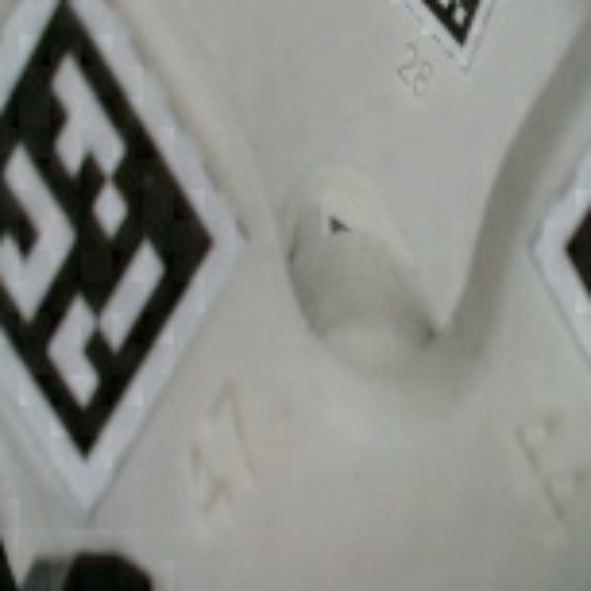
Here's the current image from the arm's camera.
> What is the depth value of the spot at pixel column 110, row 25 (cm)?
5.4 cm
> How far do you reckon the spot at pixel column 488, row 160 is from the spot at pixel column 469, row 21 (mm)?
24 mm
